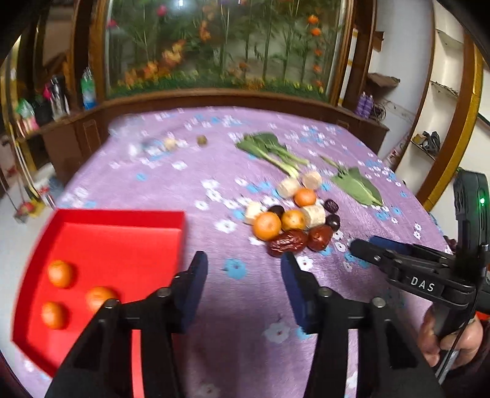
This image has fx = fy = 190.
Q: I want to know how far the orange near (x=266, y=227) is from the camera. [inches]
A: roughly 8.8 inches
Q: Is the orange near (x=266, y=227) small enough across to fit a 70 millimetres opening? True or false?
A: true
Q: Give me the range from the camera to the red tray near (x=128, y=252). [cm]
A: roughly 19.9 centimetres
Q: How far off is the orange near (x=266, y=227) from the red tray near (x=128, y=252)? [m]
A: roughly 0.176 metres
